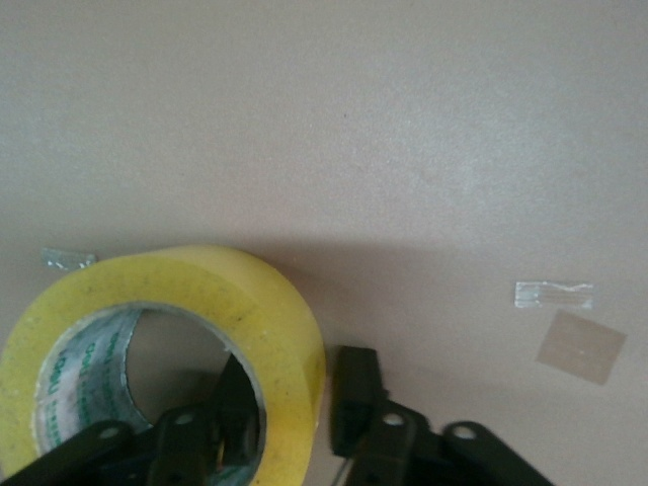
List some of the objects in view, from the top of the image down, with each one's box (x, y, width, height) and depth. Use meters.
1. clear tape piece: [40, 247, 57, 24]; 0.173 m
2. clear tape piece: [514, 280, 79, 30]; 0.158 m
3. brown square patch: [537, 311, 90, 74]; 0.158 m

